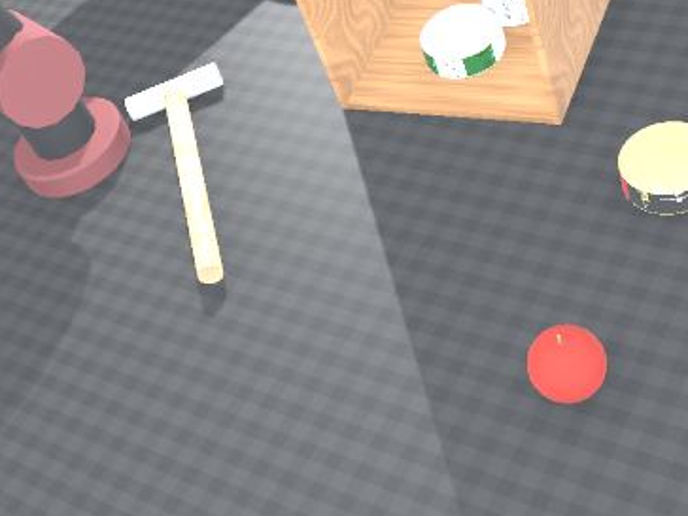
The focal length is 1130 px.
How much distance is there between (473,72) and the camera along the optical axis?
45.08 inches

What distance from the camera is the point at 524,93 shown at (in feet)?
3.658

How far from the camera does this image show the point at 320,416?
95.7cm

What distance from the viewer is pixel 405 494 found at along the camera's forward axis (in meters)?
0.886

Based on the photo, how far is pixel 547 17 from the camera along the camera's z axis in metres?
1.011

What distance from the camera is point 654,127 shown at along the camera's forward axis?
0.996 metres

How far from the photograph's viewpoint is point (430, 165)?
3.617ft

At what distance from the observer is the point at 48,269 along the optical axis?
1.179 meters
